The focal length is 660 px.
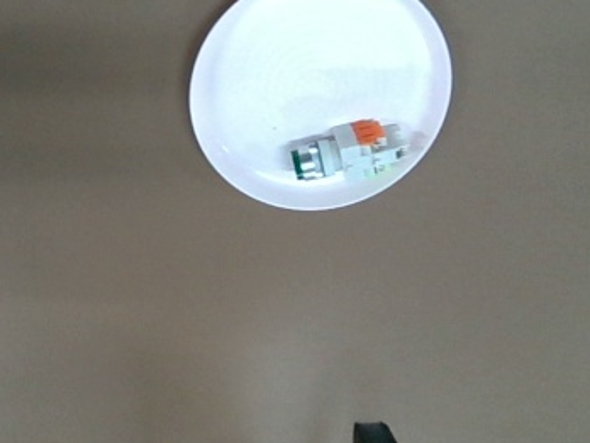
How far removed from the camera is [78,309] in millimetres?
572

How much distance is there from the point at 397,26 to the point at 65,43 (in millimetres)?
233

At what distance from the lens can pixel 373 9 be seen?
0.455 meters

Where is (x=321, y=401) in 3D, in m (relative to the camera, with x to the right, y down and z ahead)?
(0.024, 0.179, 0.670)

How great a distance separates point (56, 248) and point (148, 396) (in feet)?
0.629

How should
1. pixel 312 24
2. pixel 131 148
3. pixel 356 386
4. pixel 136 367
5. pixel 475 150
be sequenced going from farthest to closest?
pixel 356 386 → pixel 136 367 → pixel 475 150 → pixel 131 148 → pixel 312 24

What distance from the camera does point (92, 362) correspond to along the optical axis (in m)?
0.609

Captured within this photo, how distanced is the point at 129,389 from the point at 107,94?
30.9cm

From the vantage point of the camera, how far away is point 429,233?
0.570 meters

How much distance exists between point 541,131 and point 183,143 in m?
0.275

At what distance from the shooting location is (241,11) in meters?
0.440

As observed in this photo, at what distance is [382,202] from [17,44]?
307 millimetres

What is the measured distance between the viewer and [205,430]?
67.7 cm

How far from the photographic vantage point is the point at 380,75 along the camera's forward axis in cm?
48.4

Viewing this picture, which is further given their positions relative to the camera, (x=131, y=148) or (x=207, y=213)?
(x=207, y=213)

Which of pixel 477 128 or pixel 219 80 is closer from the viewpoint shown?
pixel 219 80

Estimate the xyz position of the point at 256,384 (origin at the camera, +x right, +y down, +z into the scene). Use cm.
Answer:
(-3.8, 15.9, 64.7)

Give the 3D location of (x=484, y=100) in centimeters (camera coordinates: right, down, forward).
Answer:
(13.9, -9.0, 51.0)

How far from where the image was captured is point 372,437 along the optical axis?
14.4 centimetres

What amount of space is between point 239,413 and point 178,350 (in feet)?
0.345

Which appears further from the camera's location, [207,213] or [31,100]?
[207,213]

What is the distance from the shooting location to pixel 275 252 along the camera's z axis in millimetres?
563

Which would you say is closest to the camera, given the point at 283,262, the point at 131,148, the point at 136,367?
the point at 131,148
